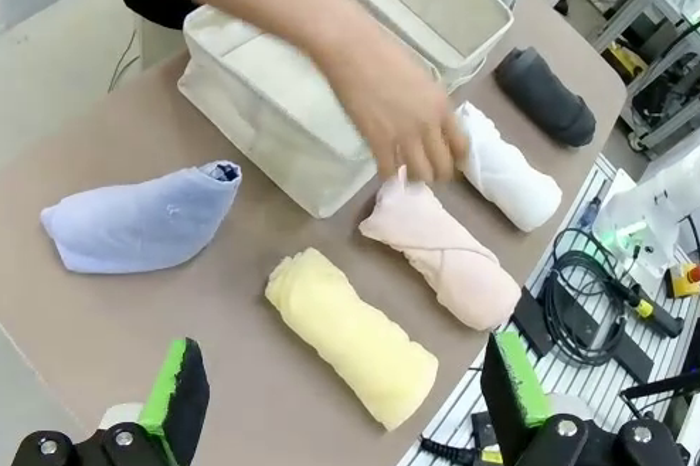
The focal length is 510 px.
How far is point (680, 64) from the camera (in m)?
2.307
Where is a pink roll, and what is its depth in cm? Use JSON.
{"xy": [410, 218], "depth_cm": 61.6}
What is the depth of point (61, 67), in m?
1.570
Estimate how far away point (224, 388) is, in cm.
53.7
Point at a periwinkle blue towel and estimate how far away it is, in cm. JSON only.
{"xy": [149, 225], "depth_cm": 47.8}
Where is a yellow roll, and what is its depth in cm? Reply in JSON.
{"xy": [391, 373], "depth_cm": 53.4}
